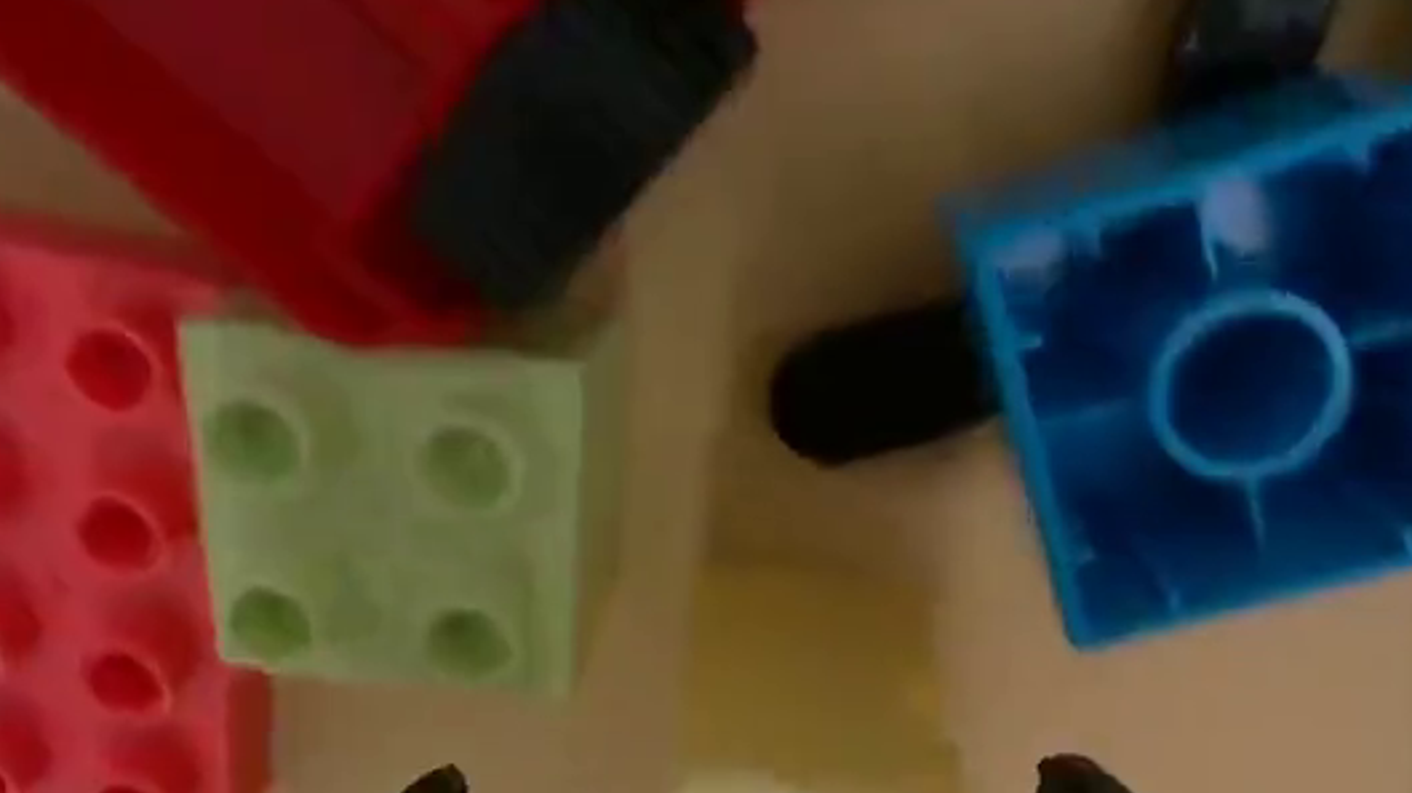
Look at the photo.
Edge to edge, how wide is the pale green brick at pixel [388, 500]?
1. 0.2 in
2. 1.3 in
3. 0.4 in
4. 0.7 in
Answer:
2
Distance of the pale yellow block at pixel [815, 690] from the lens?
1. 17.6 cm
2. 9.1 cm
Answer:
2
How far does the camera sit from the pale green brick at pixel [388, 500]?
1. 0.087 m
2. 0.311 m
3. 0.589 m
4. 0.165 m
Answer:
1
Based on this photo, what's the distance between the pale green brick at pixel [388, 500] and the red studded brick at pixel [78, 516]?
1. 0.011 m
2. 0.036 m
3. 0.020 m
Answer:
2
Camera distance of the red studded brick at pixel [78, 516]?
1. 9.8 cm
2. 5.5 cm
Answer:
1
